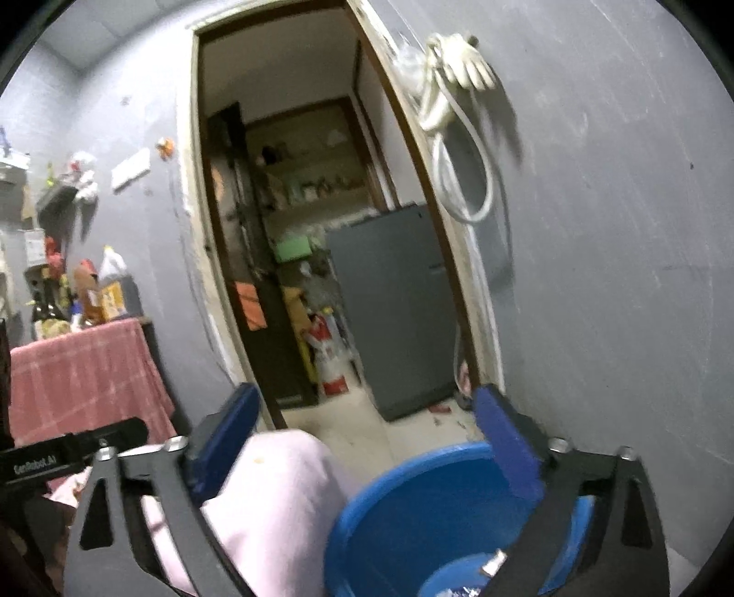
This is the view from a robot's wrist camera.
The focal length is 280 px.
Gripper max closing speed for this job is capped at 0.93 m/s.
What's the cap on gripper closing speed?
0.93 m/s
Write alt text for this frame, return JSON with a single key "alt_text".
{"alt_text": "Tilted wrist-camera view of a grey-walled room with an open doorway, a gripper in the foreground and shelves visible in the room beyond."}
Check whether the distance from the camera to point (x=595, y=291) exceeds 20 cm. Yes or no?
yes
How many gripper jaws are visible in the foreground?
Two jaws
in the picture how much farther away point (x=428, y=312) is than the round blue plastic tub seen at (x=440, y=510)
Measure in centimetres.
approx. 81.4 cm
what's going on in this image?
A two-jaw gripper with blue pads is held near a blue plastic tub in a grey-walled room, with bottles on a cloth-covered surface at left and an open doorway leading to a room with shelves.
